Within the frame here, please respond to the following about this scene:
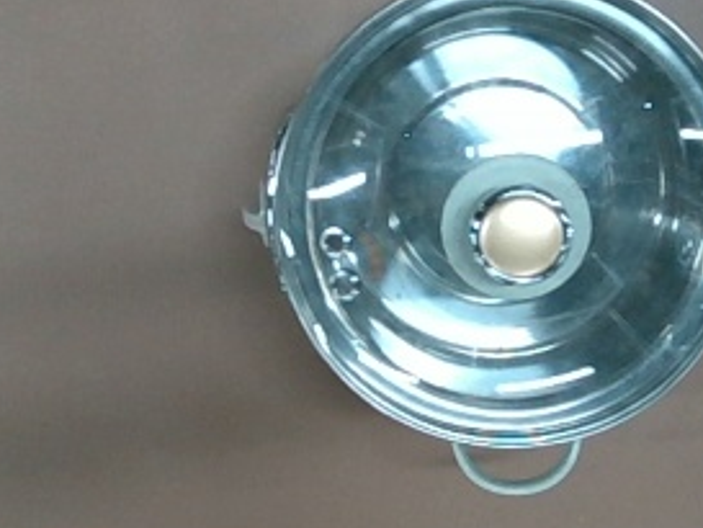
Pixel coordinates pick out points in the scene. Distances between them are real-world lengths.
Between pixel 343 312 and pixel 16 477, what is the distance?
28.6cm

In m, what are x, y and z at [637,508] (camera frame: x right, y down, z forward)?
(0.190, 0.163, 0.650)

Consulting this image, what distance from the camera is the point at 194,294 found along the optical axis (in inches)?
25.47

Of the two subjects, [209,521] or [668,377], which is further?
[209,521]

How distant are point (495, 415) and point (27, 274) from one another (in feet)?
1.049

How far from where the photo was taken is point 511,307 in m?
0.568

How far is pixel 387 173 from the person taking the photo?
0.570m

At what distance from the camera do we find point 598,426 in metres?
0.512

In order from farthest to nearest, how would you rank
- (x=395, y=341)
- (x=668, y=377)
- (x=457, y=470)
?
(x=457, y=470) > (x=395, y=341) > (x=668, y=377)

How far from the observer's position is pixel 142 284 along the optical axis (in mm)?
648

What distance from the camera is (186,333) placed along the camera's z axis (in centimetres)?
65.2

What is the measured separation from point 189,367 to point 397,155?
0.665 ft

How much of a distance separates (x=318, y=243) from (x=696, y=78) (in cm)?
21.4

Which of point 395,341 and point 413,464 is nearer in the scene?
point 395,341

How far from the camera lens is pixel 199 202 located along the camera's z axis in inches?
25.02

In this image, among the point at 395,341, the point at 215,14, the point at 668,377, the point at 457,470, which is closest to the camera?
the point at 668,377

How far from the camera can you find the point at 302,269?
0.533 metres

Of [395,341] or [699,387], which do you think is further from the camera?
[699,387]

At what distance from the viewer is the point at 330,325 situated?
1.737 feet

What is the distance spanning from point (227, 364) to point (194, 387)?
28 mm

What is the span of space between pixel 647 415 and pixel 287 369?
0.777 ft

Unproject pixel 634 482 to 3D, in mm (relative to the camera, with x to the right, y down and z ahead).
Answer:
(188, 145, 647)

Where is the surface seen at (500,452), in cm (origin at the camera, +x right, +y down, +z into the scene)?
(9.6, 12.0, 63.3)
